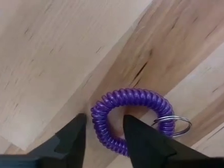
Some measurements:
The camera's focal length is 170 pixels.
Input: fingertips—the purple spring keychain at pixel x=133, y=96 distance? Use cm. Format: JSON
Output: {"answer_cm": 3.1}
